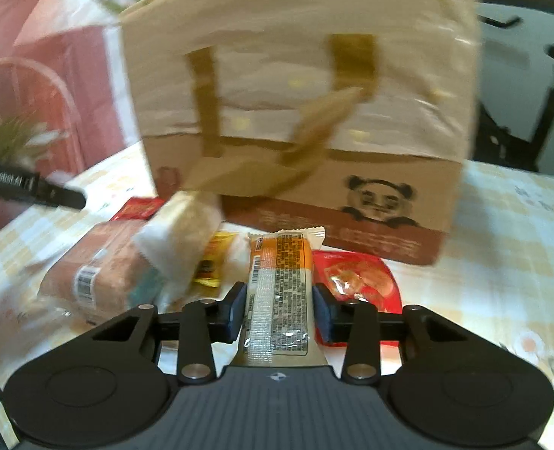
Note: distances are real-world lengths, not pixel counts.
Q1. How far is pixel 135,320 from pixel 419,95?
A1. 169 mm

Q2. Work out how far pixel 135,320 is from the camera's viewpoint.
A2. 78 mm

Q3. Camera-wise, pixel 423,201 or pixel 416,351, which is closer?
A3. Pixel 416,351

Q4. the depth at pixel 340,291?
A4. 149 mm

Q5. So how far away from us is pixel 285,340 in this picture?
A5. 97 mm

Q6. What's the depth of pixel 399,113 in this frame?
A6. 141 mm

